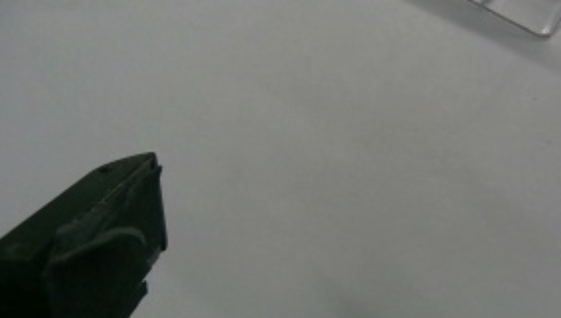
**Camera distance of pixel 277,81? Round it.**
22 cm

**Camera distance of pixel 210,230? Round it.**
18 cm

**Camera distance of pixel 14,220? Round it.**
19 cm

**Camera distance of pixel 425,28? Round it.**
24 cm

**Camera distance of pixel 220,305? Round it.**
16 cm

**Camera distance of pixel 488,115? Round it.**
20 cm

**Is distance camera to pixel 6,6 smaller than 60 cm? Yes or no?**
Yes

